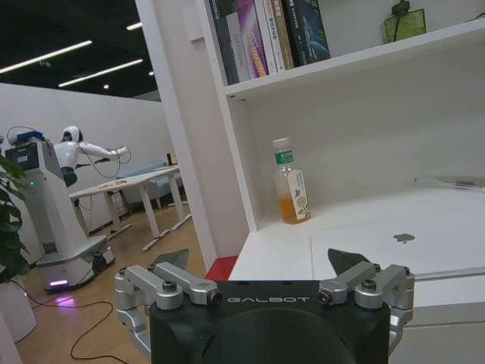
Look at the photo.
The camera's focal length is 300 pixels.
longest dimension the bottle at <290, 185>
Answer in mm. It's about 196 mm long.
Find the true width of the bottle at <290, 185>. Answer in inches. Somewhere near 2.4 in.
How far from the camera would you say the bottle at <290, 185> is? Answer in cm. The depth is 67.4 cm.
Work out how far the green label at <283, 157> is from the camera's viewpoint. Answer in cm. The depth is 67.8 cm.
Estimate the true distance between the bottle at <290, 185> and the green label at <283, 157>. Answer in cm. 6.5 cm or so.
